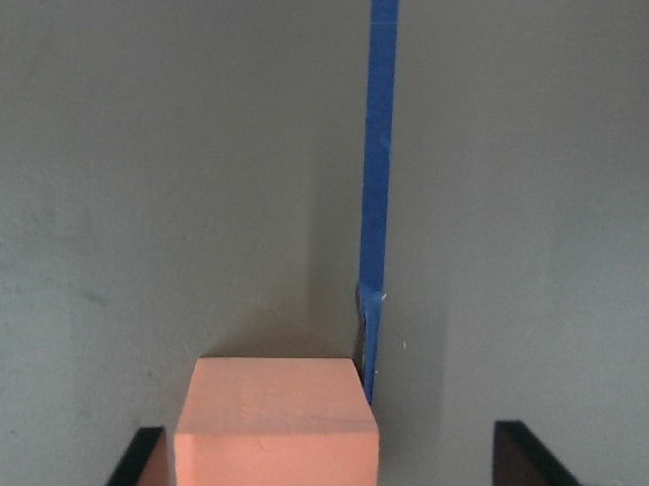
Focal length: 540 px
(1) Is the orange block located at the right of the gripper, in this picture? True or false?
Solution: false
